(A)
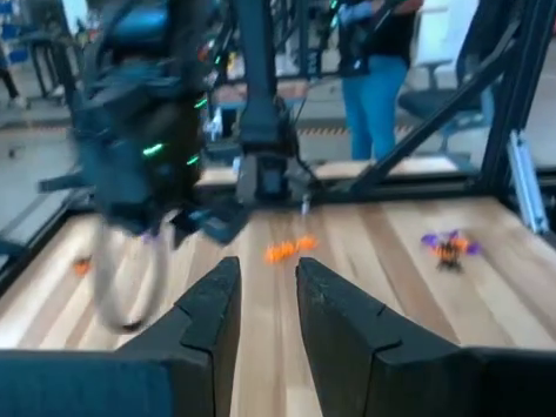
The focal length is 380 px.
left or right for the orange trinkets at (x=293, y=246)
right
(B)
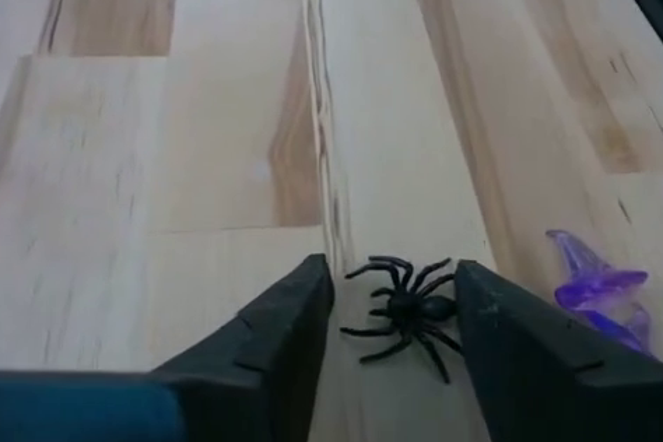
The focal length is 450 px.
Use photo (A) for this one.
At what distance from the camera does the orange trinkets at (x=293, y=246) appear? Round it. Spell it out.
fifty-five centimetres
